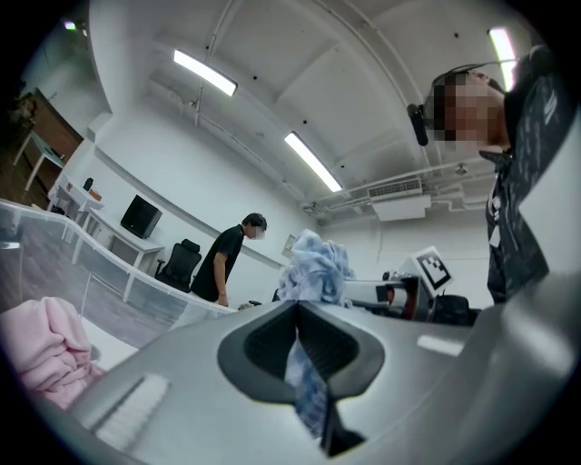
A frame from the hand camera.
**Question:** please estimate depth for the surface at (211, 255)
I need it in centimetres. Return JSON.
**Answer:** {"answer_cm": 99.6}

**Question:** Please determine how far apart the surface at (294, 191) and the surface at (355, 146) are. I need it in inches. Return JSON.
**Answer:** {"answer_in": 63.3}

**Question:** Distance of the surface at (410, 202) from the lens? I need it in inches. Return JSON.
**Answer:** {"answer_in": 67.5}

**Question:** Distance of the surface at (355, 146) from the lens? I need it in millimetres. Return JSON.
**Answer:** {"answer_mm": 1935}

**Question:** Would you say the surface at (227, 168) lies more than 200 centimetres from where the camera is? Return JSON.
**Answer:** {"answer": true}

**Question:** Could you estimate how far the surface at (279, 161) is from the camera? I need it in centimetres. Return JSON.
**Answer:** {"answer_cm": 267.4}

